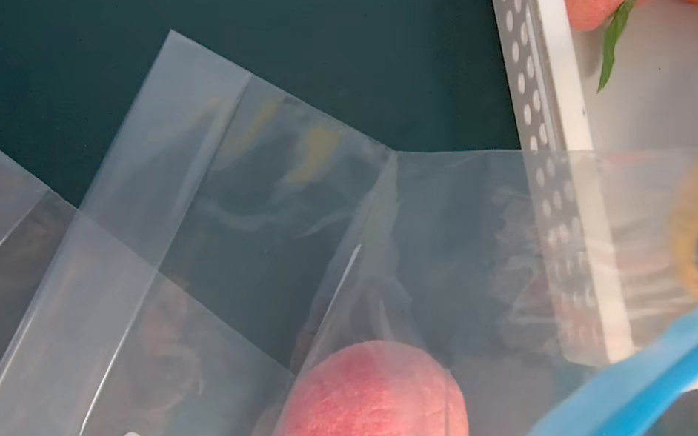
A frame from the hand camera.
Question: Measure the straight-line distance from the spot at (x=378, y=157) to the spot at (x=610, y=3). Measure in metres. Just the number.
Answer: 0.126

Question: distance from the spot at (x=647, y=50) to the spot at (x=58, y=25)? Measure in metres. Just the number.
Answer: 0.292

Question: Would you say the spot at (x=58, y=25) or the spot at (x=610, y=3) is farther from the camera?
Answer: spot at (x=58, y=25)

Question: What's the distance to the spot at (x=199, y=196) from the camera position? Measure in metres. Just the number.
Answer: 0.256

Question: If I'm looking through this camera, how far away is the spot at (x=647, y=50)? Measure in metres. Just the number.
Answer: 0.259

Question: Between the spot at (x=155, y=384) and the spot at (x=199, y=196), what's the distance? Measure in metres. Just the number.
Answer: 0.083

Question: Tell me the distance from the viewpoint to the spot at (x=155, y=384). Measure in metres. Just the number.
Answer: 0.241

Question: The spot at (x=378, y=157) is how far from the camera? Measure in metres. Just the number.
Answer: 0.257

